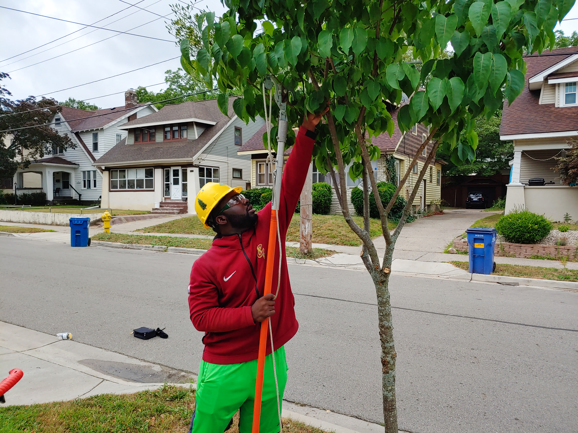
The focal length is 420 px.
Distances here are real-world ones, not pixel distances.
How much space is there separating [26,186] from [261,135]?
81.7 feet

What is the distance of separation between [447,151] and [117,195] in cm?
3028

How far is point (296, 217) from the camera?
19078 millimetres

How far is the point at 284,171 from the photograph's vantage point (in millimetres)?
2279

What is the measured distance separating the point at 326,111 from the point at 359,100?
213 mm

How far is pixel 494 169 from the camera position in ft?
114

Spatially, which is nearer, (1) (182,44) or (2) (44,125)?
(1) (182,44)

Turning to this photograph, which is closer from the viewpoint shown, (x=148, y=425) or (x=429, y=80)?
(x=429, y=80)

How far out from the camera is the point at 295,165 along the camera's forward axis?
2.22 metres

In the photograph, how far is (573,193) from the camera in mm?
15664

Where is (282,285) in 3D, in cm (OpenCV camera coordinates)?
(-4, 39, 235)

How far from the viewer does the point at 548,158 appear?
63.5 ft

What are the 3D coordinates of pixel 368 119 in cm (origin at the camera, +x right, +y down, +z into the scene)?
(45, -55, 237)

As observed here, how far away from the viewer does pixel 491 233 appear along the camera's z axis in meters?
9.73

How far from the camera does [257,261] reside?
215 centimetres

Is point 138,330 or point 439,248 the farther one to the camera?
point 439,248

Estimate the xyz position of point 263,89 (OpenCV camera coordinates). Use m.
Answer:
(-0.13, -0.65, 2.15)

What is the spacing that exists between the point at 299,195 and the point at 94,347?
429 cm

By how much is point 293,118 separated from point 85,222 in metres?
15.0

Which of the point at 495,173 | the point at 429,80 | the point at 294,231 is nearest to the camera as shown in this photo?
the point at 429,80

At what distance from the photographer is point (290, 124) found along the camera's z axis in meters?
2.43

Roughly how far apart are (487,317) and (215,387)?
555 centimetres

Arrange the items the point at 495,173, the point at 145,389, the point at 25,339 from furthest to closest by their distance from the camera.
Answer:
the point at 495,173
the point at 25,339
the point at 145,389
